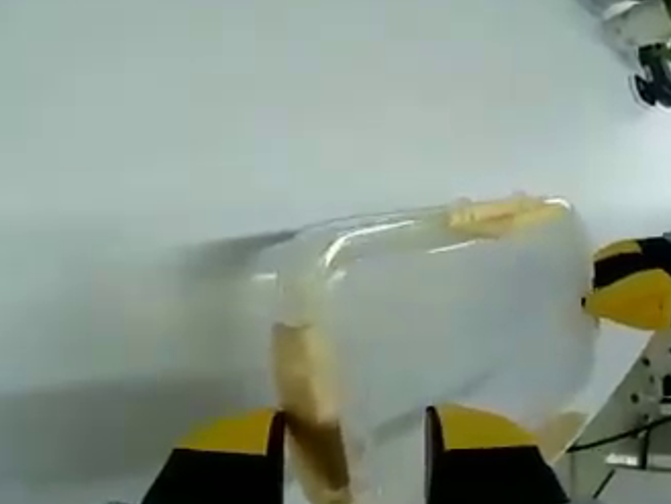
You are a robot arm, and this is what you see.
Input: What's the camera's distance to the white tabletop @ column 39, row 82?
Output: 13.2 cm.
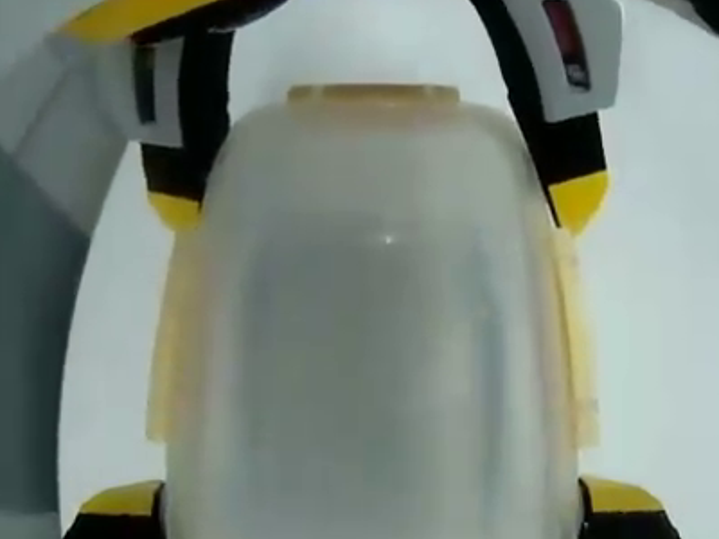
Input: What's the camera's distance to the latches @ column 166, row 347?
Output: 9.9 cm.
